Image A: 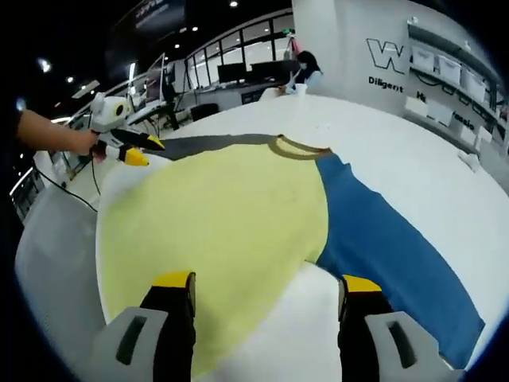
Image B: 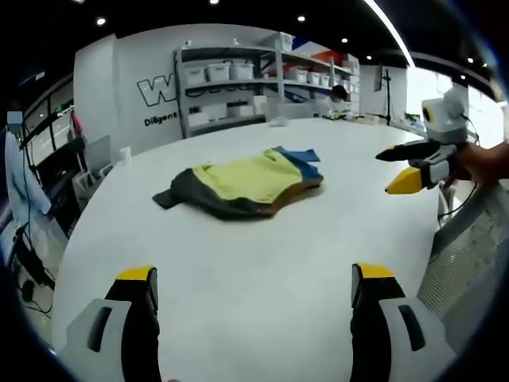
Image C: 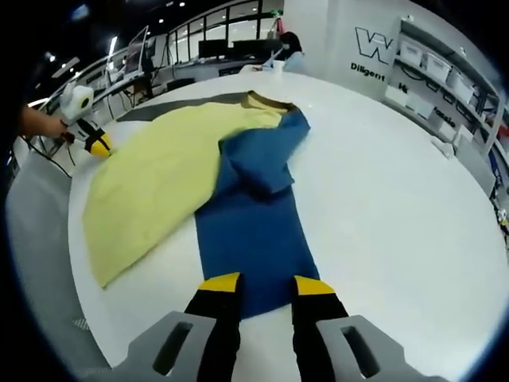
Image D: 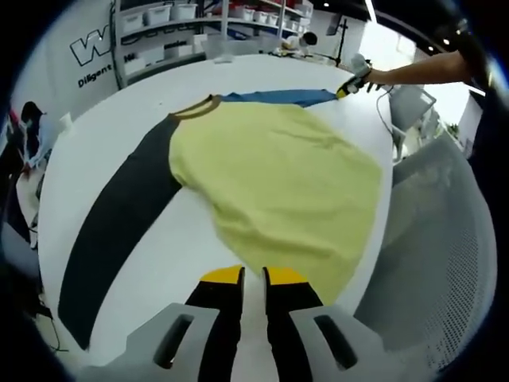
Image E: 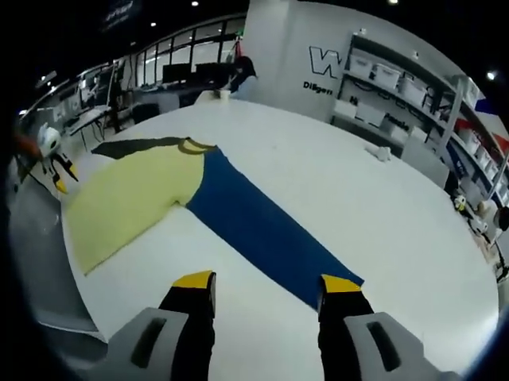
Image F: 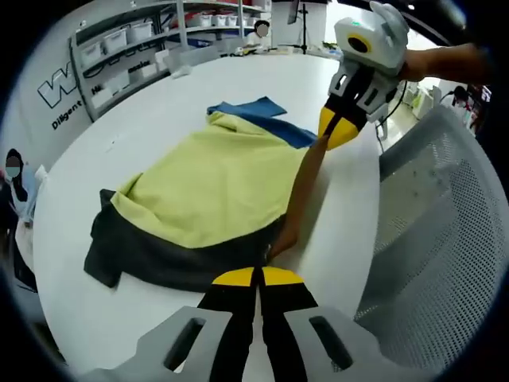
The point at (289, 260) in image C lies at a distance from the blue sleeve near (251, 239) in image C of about 37 mm.
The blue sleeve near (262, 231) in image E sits 263 mm from the camera.
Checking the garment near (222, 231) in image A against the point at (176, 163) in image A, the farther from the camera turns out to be the point at (176, 163) in image A.
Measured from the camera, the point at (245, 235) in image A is 185 mm away.
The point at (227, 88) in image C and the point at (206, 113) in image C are 261 mm apart.
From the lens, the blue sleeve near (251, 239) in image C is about 141 mm away.
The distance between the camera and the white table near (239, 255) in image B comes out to 210 mm.
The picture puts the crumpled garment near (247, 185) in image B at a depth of 358 mm.
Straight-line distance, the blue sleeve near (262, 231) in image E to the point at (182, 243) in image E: 127 mm.
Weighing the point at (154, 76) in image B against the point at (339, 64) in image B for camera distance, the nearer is the point at (154, 76) in image B.
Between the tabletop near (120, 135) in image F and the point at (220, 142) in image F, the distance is 353 mm.
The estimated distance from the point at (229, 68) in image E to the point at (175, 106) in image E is 1049 mm.
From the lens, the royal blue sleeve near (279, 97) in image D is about 417 mm away.
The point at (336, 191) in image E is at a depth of 377 mm.
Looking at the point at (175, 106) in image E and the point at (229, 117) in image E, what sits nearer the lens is the point at (229, 117) in image E.
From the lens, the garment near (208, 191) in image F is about 191 mm away.
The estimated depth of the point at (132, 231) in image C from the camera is 130 mm.
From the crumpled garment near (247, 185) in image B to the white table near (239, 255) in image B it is 176 mm.
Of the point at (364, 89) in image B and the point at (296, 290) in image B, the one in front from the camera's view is the point at (296, 290) in image B.
